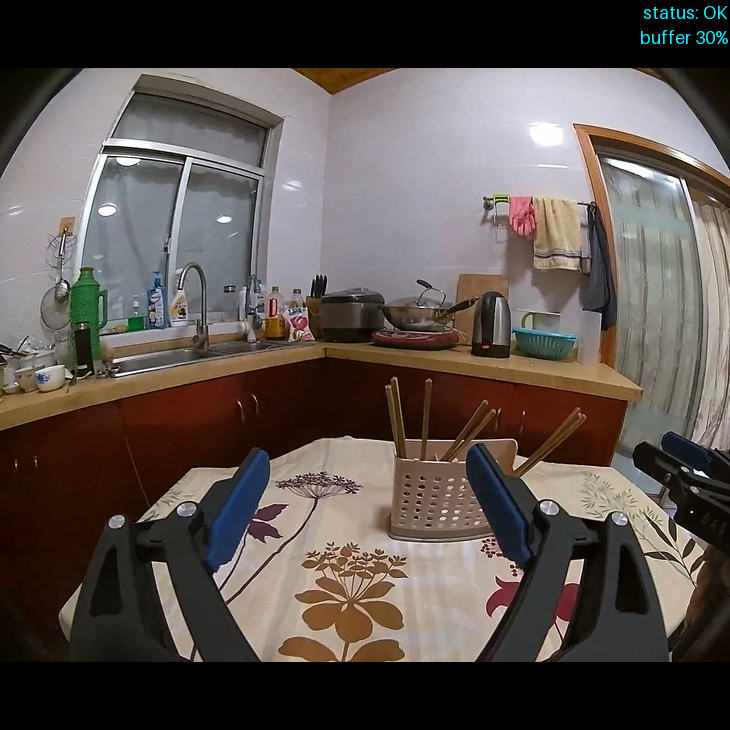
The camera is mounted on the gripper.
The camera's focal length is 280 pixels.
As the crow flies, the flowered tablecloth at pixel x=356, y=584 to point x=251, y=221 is 184.4cm.
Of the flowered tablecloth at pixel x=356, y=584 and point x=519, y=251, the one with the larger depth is point x=519, y=251.
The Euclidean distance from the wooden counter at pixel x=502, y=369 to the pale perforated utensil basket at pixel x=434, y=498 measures 52.6cm.
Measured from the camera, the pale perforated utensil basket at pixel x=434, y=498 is 34.6cm away.
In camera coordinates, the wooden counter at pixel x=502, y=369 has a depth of 73.9cm.
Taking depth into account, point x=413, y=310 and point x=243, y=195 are 136.3cm apart.
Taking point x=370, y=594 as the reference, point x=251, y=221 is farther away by 118.6cm.
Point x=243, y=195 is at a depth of 139.6cm.
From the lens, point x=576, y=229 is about 85.5cm away.
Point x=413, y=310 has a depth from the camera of 108.5cm.
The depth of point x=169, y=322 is 106.9cm.
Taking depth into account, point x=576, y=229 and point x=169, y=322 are 192.7cm apart.
